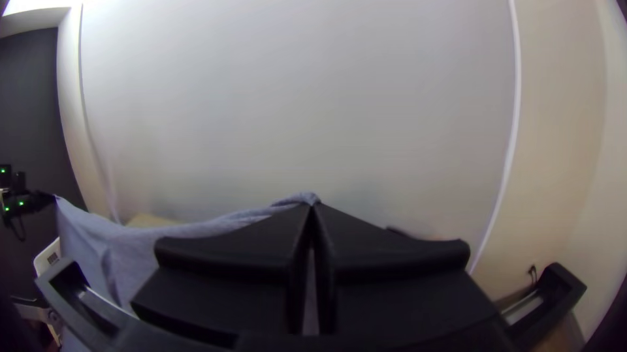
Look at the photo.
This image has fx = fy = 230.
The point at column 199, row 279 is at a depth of 3.7 cm.
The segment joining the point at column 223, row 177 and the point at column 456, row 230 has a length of 85.7 cm.
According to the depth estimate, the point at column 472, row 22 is 44.5 cm from the camera.
